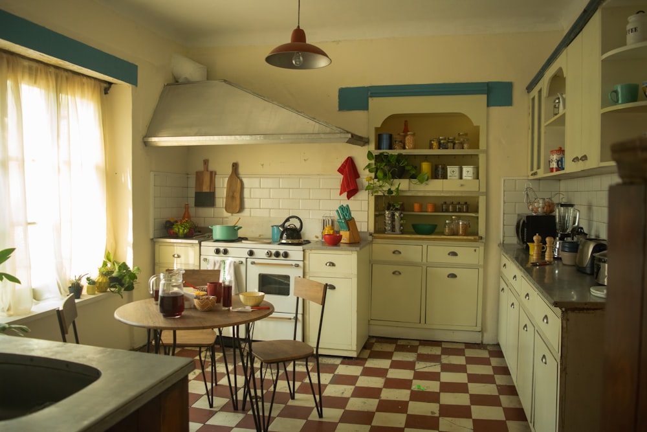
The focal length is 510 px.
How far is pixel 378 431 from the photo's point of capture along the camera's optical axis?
3.11 metres

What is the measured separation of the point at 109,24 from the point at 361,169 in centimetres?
259

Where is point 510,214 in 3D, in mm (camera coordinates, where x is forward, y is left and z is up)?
(4844, -1787, 19)

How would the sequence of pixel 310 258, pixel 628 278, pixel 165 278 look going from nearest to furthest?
pixel 628 278, pixel 165 278, pixel 310 258

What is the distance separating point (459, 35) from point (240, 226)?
2.89 m

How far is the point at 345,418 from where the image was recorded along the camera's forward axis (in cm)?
329

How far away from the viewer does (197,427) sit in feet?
10.3

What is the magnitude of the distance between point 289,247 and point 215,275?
3.31ft

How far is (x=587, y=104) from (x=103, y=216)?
383cm

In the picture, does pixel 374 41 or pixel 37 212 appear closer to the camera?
pixel 37 212

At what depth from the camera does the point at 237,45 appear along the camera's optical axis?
5332 mm

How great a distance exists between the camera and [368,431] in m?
3.11

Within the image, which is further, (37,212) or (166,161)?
(166,161)

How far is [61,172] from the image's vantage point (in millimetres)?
4000

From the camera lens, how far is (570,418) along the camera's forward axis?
2.29 meters

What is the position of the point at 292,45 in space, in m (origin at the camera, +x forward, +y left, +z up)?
(3.15, 0.20, 1.06)

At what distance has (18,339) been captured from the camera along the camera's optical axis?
183cm

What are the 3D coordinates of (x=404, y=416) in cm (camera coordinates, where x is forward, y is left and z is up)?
(333, -53, -132)

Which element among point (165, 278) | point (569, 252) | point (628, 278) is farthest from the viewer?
point (569, 252)

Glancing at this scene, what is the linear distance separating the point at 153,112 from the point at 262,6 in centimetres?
144

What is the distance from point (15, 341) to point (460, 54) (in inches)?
173

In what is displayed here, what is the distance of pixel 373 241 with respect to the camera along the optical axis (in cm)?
498

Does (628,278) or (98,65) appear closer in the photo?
(628,278)
